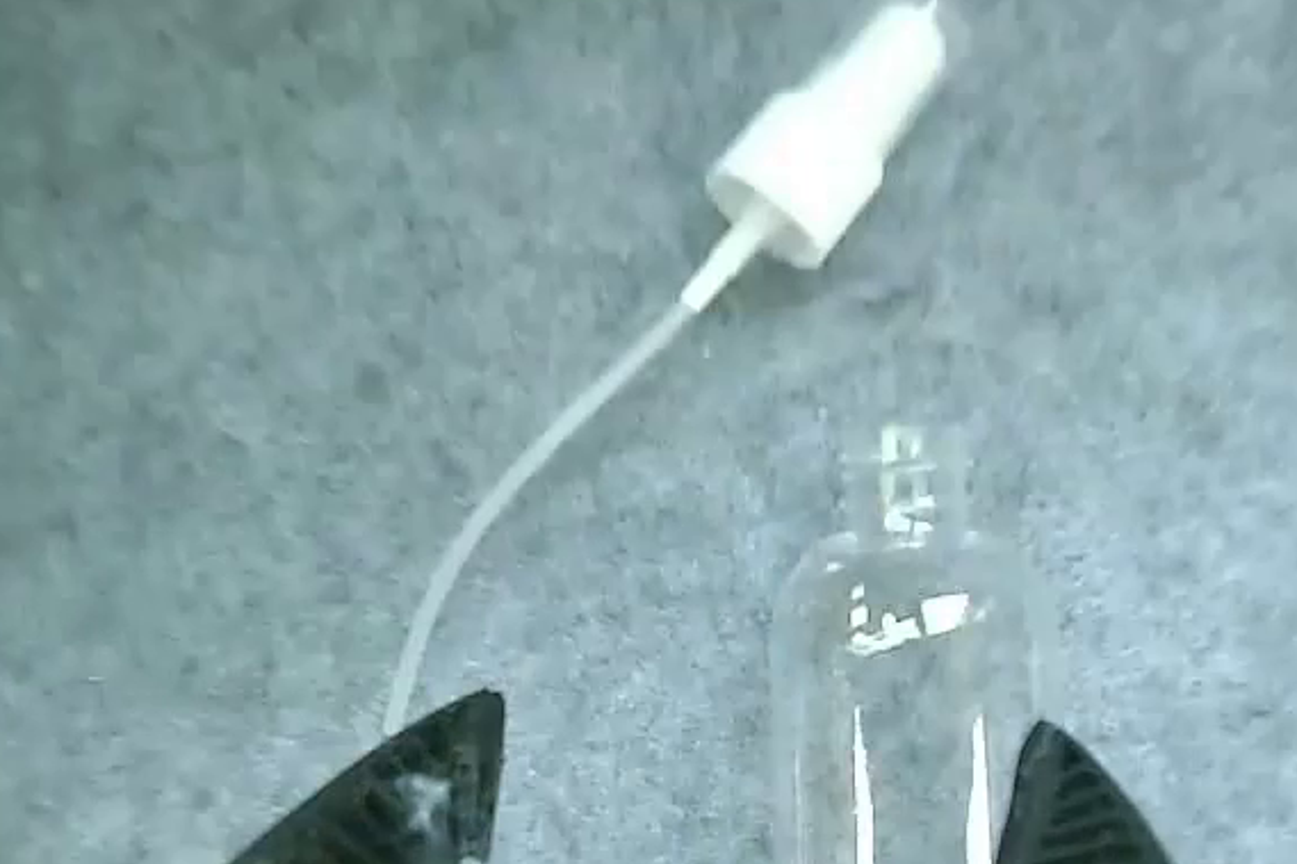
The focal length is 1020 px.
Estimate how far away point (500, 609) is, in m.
0.176
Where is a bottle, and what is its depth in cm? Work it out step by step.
Pixel: (903, 662)
Edge pixels: (775, 753), (992, 748)
Apparent size = sqrt((992 - 775)**2 + (753 - 748)**2) = 217 px
Physical size ~ 3.7 cm
Depth = focal length * physical size / apparent size = 1020 * 3.7 / 217 = 17.4 cm
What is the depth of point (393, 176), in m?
0.173
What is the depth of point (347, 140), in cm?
17.3
